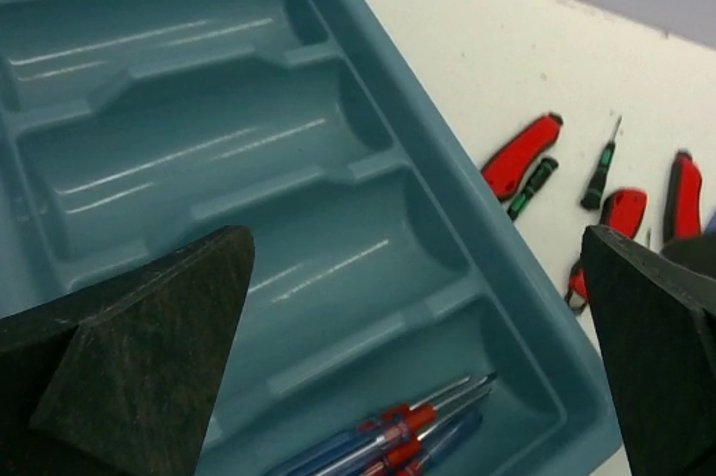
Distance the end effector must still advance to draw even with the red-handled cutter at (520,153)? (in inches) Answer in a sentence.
The red-handled cutter at (520,153) lies ahead of the gripper tips, along the gripper axis, by 10.6 inches.
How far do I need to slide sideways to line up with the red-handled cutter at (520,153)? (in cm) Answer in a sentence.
For the fingers to line up with the red-handled cutter at (520,153), the hand should shift 8.7 centimeters right.
